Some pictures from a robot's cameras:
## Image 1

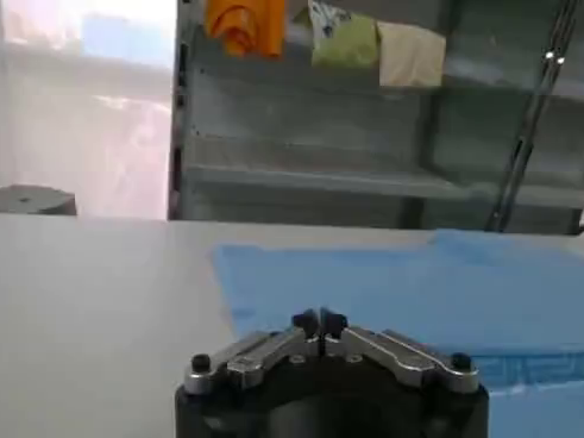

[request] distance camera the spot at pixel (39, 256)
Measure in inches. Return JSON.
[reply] {"value_in": 14.1}
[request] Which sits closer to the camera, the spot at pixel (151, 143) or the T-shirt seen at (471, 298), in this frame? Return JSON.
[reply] {"value": "T-shirt seen at (471, 298)"}
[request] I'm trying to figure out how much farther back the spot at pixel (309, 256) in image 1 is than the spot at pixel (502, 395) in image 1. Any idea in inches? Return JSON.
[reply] {"value_in": 6.7}
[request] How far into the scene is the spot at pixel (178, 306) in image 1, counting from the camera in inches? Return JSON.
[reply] {"value_in": 12.5}
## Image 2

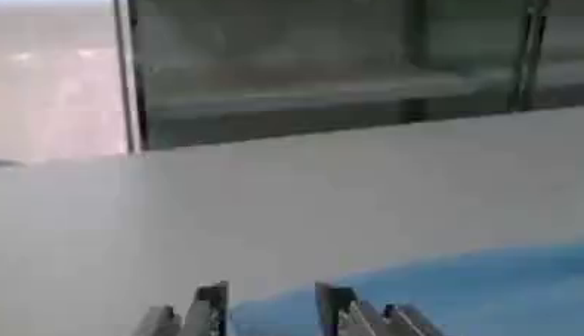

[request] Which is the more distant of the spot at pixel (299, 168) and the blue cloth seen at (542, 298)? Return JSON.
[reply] {"value": "spot at pixel (299, 168)"}
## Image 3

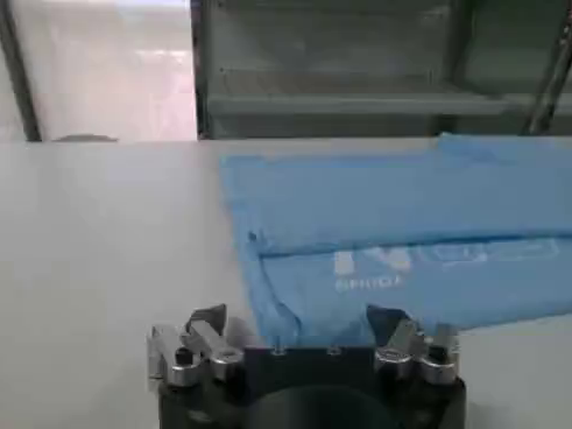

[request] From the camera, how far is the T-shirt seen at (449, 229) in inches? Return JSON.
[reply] {"value_in": 13.3}
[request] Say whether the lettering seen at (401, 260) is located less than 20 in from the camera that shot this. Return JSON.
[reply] {"value": true}
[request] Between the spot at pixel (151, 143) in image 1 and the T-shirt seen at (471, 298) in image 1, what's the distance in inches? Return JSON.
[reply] {"value_in": 52.3}
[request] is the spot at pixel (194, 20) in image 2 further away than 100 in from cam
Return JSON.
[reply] {"value": false}
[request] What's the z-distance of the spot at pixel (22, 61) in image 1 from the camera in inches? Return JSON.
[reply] {"value_in": 51.6}
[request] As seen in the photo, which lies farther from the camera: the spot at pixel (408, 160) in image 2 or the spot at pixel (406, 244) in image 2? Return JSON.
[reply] {"value": "spot at pixel (408, 160) in image 2"}
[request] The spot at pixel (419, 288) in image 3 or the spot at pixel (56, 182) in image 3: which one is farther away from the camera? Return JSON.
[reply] {"value": "spot at pixel (56, 182) in image 3"}
